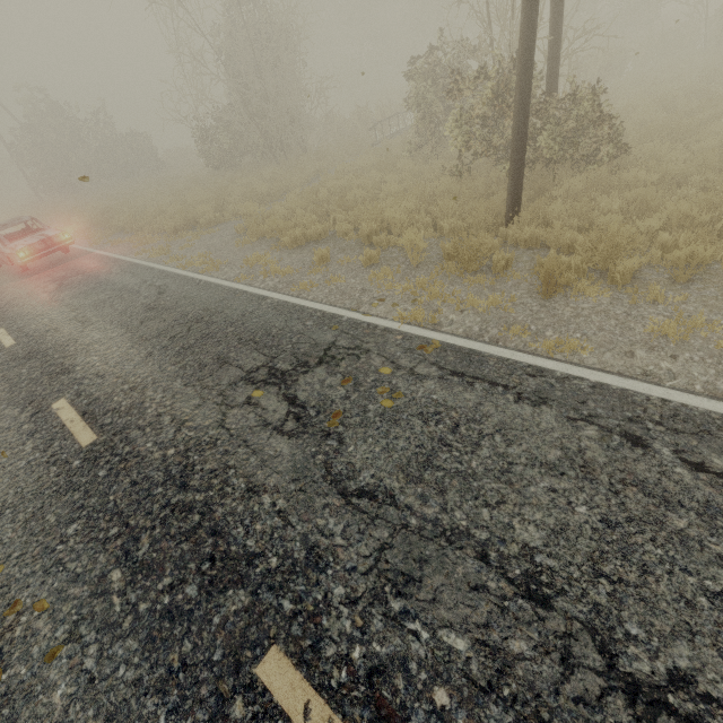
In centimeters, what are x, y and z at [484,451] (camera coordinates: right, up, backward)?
(109, -80, -322)

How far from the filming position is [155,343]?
240 inches

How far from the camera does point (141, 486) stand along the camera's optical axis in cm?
367

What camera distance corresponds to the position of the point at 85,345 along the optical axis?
661cm

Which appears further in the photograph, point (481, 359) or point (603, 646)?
point (481, 359)

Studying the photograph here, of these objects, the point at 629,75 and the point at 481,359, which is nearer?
the point at 481,359

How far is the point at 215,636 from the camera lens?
248 cm

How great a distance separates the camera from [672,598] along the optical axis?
2.16 metres

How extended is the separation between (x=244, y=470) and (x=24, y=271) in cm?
1370

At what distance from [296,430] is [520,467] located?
218 cm

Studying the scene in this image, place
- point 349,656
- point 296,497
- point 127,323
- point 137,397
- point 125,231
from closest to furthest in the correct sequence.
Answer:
point 349,656 → point 296,497 → point 137,397 → point 127,323 → point 125,231

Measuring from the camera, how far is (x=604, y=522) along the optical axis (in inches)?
101

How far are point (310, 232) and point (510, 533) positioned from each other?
840 centimetres

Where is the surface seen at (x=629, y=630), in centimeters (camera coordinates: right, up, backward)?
(154, -155, -207)

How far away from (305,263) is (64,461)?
223 inches

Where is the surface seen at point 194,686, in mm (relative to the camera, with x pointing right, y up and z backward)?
(-1054, -2055, -2287)

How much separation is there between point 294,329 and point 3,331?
7285 mm

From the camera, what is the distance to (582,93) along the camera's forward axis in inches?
298

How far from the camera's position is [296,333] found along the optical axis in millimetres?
5500

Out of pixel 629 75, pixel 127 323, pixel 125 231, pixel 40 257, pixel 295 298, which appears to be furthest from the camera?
pixel 629 75

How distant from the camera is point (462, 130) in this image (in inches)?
348

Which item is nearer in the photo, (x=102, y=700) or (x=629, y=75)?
(x=102, y=700)
